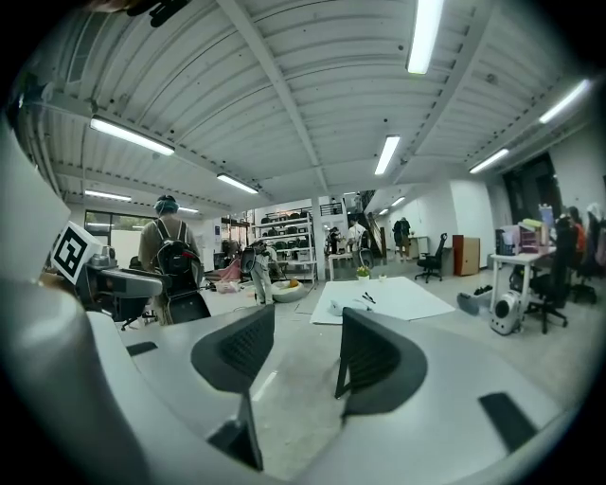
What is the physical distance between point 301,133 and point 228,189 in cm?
291.6

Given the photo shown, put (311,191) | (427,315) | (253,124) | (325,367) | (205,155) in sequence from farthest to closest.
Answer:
(311,191)
(205,155)
(253,124)
(325,367)
(427,315)

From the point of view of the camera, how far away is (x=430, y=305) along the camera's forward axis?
0.551 metres

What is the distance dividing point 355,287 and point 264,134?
243.3cm

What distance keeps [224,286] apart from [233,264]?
2.246ft

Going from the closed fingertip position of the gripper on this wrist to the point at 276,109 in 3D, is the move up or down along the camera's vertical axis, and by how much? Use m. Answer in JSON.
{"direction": "up", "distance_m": 1.755}

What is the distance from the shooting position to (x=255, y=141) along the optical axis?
6.663ft

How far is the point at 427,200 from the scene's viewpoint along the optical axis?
3.495 metres

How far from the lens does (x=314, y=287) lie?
351.0 centimetres

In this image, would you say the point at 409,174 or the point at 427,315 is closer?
the point at 427,315

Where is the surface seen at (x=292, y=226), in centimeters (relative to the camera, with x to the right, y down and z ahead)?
(-38.9, -41.5, 422.9)

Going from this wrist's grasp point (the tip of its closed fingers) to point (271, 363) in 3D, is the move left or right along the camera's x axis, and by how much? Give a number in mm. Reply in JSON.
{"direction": "left", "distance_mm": 323}

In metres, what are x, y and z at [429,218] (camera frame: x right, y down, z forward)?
(3.768, -0.683, 3.530)

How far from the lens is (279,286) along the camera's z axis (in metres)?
3.238

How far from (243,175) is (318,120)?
2178mm

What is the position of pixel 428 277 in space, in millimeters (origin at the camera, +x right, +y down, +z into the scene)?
(2878, 848, 2693)

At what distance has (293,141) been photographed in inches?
84.75

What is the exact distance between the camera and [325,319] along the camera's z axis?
62.7 cm

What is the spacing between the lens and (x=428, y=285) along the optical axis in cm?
240.9

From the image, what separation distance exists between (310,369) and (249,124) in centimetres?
300.9

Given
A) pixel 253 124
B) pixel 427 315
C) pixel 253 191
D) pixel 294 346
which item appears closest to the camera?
pixel 427 315

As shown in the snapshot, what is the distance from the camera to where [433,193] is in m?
3.175

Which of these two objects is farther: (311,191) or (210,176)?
(311,191)

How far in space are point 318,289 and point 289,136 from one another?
318.2 centimetres

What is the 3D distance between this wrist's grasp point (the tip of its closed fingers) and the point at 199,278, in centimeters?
125.5

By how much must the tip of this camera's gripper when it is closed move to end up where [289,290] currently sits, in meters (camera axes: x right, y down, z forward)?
(-0.310, 0.935, 2.657)

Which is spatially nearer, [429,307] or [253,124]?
[429,307]
